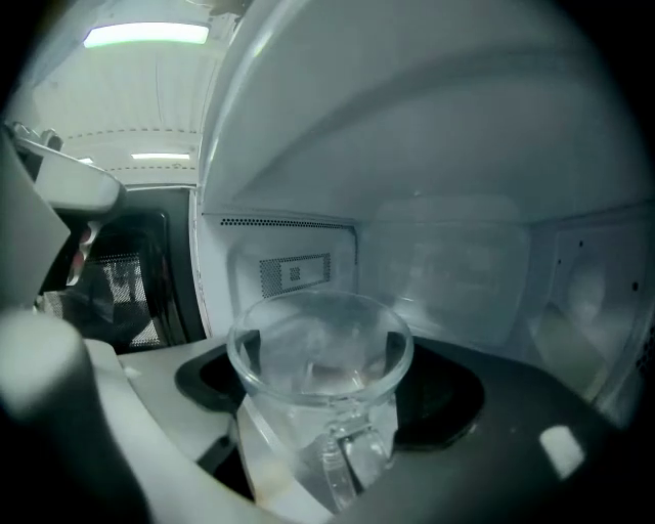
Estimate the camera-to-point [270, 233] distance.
about 7.2 inches
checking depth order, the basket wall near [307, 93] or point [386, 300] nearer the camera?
no basket wall visible
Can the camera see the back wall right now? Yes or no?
yes
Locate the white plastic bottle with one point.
no white plastic bottle in this image
